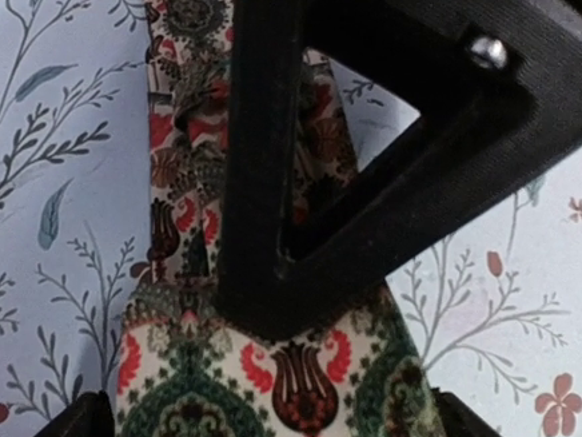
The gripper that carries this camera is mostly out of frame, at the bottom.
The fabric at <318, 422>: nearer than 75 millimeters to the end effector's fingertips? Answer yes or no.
yes

